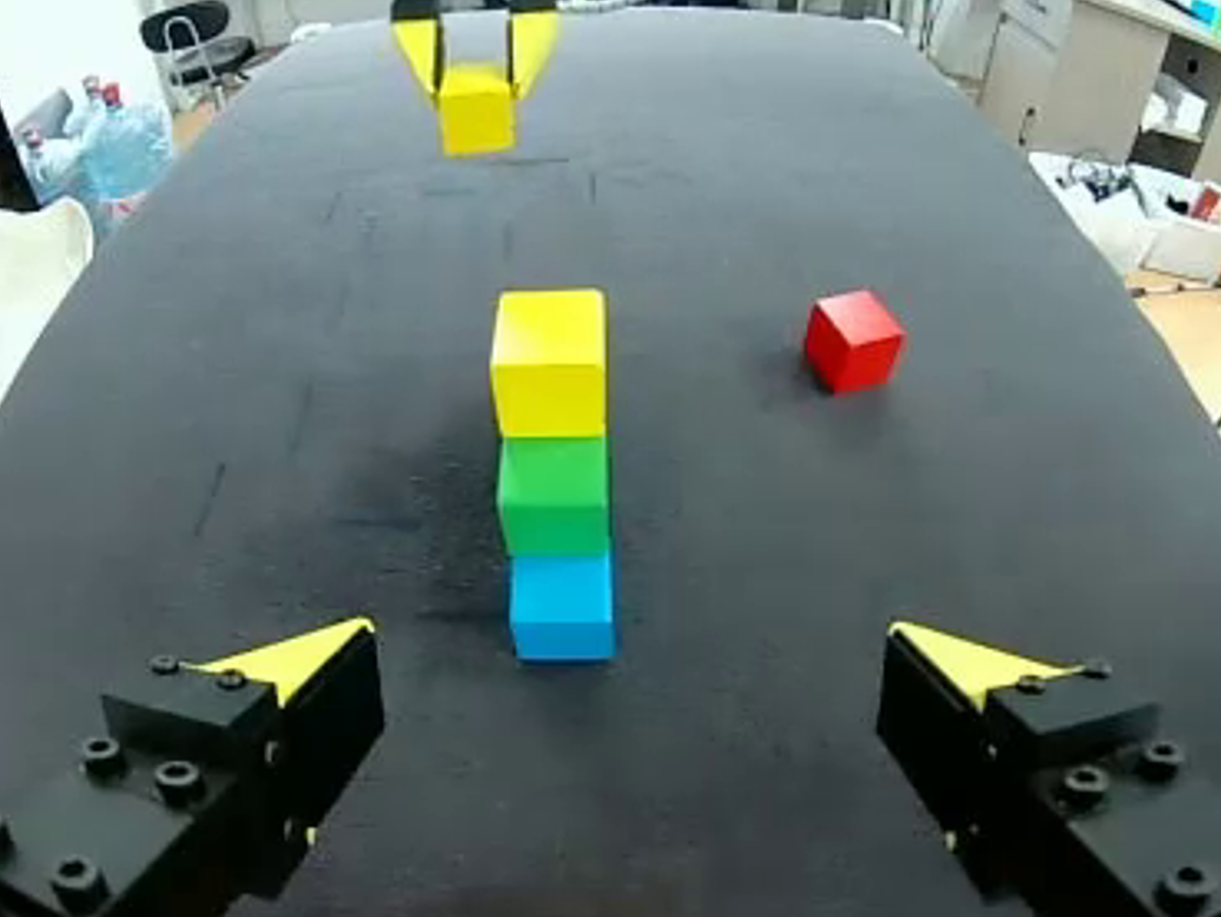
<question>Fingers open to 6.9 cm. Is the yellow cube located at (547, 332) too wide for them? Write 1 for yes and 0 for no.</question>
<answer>0</answer>
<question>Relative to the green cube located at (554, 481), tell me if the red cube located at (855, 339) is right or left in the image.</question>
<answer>right</answer>
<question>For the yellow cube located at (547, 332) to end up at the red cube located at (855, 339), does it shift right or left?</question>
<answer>right</answer>
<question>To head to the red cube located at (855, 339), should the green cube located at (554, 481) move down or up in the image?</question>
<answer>up</answer>
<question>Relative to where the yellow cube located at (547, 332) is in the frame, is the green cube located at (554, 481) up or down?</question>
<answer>down</answer>
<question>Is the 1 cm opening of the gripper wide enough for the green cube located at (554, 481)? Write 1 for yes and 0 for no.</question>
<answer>0</answer>
